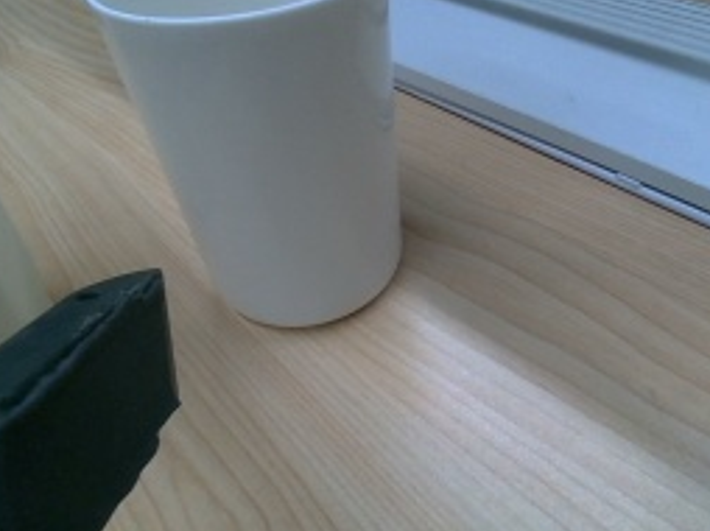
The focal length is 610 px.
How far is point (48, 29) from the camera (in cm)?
39.5
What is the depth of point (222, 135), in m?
0.142
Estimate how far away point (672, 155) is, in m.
0.224
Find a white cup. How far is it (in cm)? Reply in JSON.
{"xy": [230, 32], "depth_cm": 12.4}
